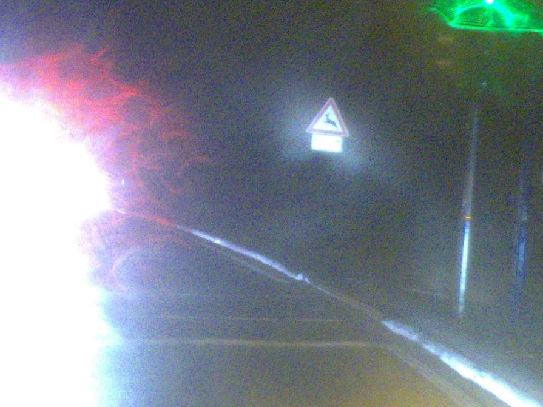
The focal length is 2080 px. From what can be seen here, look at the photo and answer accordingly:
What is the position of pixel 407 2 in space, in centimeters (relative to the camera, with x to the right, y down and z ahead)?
(267, -391, 4067)

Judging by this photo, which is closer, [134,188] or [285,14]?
[285,14]

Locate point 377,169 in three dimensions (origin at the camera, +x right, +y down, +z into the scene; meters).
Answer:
(2.08, -0.67, 40.93)

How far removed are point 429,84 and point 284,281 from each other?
4.79 metres

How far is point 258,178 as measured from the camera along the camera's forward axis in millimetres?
40967

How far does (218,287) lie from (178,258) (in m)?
0.98

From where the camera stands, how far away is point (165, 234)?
41113 millimetres

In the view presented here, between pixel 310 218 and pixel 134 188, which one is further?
pixel 134 188

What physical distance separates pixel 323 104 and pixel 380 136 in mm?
1276

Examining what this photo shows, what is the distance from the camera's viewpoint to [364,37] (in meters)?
40.8

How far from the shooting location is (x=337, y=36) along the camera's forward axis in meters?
40.8

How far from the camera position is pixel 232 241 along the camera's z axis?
134 ft

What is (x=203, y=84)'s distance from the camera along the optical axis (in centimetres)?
4088

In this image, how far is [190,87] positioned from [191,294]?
4.05 m

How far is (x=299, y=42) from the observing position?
40870 millimetres

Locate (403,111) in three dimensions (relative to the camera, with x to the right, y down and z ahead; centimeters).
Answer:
(260, -180, 4089)

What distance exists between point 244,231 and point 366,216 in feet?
7.92

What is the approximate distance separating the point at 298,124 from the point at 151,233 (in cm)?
358

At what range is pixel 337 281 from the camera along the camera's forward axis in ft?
134

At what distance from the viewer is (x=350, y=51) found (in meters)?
40.9

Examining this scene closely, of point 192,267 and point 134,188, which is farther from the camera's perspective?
point 134,188
